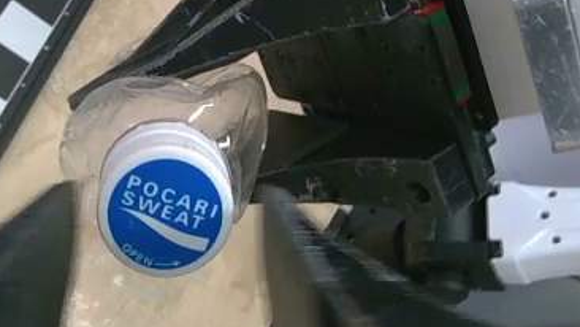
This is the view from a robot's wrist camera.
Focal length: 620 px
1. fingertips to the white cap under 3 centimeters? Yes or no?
yes
